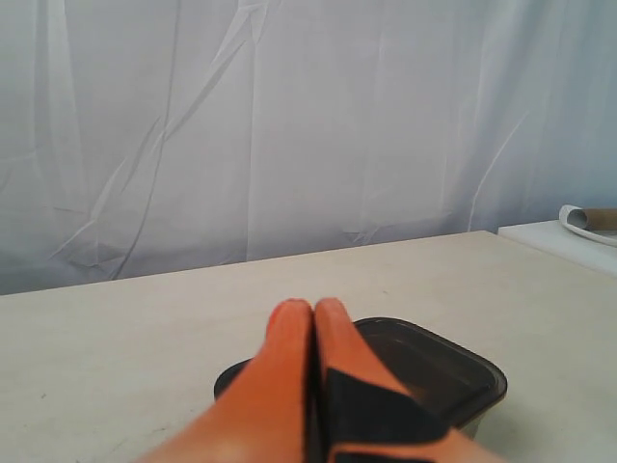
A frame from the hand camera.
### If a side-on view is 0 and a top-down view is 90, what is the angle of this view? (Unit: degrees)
18

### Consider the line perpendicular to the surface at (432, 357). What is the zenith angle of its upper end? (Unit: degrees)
64

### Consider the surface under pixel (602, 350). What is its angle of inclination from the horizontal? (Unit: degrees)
0

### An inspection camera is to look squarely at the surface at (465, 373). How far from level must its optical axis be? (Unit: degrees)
20

